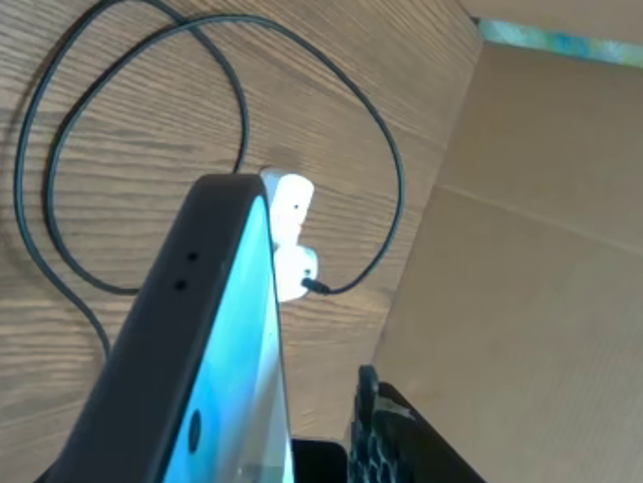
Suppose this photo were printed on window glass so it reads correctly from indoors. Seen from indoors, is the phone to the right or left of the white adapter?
left

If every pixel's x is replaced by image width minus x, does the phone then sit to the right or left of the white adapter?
right

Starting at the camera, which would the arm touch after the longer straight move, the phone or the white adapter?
the white adapter

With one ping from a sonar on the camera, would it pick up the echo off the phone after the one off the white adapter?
no

